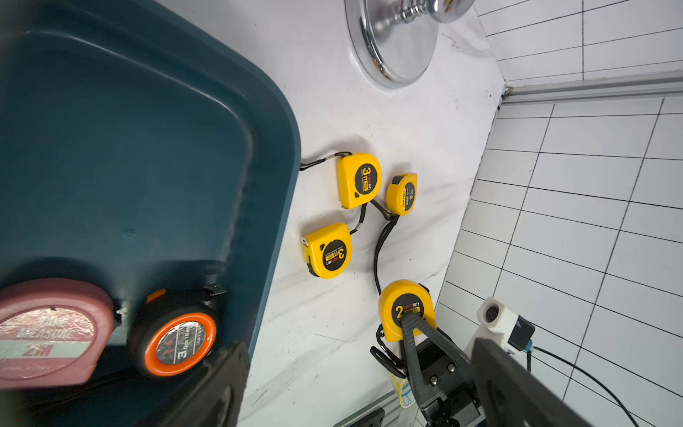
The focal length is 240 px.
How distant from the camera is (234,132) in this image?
0.199 meters

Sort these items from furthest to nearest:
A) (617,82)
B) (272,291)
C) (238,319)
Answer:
(617,82) > (272,291) > (238,319)

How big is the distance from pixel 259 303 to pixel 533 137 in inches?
26.99

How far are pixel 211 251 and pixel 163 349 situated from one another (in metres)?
0.073

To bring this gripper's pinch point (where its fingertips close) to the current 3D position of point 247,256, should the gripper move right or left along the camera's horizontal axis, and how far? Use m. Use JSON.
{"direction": "left", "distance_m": 0.087}

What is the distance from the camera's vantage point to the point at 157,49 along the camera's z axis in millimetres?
139

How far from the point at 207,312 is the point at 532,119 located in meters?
0.741

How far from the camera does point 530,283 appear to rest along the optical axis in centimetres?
53.6

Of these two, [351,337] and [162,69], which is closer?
[162,69]

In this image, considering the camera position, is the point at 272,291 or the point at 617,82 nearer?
the point at 272,291

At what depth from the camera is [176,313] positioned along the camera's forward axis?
0.173 metres

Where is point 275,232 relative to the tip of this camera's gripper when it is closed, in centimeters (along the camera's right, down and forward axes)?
(-5.7, -3.7, 8.6)

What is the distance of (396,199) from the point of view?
1.120 ft

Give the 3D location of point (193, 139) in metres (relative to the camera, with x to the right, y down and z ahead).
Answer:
(-0.119, -0.053, 0.181)

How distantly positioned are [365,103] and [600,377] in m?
0.625

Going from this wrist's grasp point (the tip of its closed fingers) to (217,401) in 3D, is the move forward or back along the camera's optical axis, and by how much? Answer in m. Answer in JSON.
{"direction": "back", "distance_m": 0.019}

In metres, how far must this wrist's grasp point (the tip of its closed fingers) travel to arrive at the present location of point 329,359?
0.313

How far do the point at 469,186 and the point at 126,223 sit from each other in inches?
23.72

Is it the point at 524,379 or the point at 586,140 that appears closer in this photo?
the point at 524,379

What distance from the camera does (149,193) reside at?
17.2cm

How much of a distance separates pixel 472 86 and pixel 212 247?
508mm

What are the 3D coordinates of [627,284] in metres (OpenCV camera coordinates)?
(0.513, 0.123, 0.443)

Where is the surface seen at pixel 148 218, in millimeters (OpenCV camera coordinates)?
(-148, 3, 175)

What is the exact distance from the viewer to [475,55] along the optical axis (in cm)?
44.5

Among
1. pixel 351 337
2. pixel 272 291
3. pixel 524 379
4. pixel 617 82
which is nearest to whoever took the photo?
pixel 524 379

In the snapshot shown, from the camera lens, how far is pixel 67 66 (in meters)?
0.134

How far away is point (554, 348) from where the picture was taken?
0.492 m
